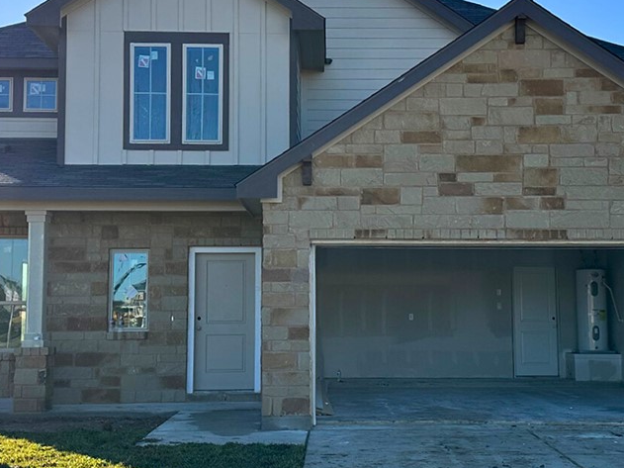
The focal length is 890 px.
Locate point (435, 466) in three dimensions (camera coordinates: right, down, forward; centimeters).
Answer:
(110, 206, 791)

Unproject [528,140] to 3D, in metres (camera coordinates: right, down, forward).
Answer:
(2.42, -1.04, 9.90)

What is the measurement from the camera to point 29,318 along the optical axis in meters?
11.3

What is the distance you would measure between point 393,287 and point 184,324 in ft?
14.3

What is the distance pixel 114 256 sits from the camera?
40.7 ft

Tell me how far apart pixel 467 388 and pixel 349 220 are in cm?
546

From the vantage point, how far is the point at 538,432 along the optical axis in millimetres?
9744

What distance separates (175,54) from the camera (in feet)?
41.4

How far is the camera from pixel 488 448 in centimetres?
875

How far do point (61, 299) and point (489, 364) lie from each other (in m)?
7.26

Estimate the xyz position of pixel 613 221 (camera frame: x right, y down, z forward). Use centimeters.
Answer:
(335, -14, 988)

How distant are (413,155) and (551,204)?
1616 millimetres

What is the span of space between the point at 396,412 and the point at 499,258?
522 cm

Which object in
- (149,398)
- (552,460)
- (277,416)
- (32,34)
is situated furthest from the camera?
(32,34)

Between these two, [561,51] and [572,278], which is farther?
[572,278]

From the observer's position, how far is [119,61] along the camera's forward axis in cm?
1257

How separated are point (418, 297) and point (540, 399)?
3338 mm

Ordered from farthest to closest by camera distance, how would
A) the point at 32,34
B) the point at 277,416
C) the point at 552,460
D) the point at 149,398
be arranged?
the point at 32,34, the point at 149,398, the point at 277,416, the point at 552,460

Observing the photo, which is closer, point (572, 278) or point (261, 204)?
point (261, 204)

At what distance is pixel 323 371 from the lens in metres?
14.8

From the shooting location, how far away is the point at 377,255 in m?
15.3

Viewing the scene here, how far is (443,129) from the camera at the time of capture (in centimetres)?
988

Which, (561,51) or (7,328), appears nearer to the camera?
(561,51)
